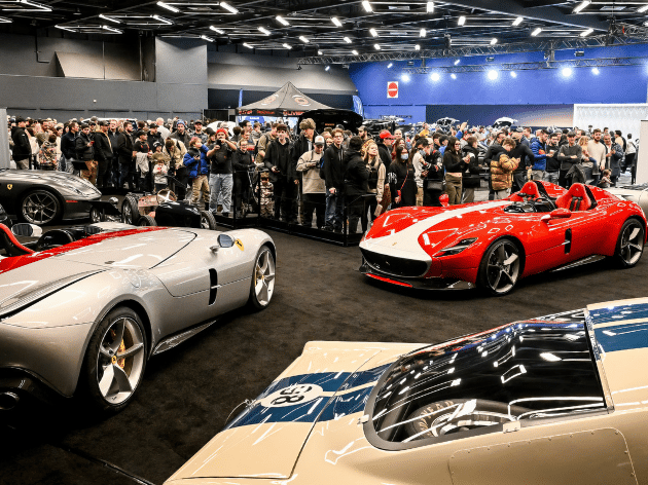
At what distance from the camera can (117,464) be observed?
3004mm

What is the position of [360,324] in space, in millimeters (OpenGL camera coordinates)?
(320, -709, -5157)

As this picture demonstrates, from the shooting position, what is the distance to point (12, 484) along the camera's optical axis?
285 cm

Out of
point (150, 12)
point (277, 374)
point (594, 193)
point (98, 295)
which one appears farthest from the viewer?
point (150, 12)

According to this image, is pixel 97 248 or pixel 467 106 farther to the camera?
pixel 467 106

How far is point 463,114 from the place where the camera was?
1429 inches

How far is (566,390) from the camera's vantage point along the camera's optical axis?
1527mm

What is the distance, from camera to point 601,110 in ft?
84.4

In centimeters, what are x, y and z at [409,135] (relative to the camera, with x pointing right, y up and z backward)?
(359, 449, -2427)

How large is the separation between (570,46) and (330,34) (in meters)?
11.8

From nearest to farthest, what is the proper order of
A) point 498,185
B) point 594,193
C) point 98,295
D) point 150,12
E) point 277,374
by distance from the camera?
point 98,295 → point 277,374 → point 594,193 → point 498,185 → point 150,12

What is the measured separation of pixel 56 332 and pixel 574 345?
244cm

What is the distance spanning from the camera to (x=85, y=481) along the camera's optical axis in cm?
286

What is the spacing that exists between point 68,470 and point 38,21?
26639mm

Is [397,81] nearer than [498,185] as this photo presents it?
No

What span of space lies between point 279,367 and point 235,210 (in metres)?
5.93

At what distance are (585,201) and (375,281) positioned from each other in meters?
2.62

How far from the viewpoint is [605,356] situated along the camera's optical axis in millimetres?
1612

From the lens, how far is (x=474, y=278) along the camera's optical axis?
18.7 ft

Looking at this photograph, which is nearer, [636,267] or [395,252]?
[395,252]

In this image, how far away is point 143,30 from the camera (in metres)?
27.0

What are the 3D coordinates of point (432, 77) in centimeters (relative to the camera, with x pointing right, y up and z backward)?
(698, 1061, -3710)

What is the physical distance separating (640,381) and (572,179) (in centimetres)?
1118
